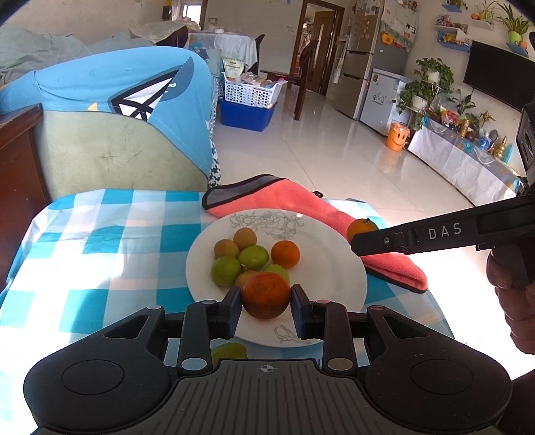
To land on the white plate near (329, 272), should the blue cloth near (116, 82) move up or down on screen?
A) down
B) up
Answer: A
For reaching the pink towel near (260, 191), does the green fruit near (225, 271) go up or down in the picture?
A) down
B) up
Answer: B
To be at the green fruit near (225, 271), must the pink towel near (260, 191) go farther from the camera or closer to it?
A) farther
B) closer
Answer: B
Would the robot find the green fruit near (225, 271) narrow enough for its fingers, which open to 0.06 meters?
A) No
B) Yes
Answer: B
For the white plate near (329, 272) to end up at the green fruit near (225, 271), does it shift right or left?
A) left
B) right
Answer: A
